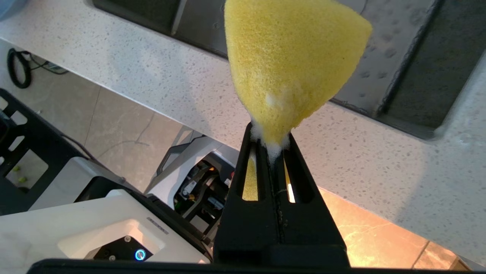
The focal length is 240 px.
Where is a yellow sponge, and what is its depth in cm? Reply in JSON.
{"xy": [296, 39], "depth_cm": 8.6}
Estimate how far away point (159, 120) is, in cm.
140.6
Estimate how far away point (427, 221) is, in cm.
27.8
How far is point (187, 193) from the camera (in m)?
1.095
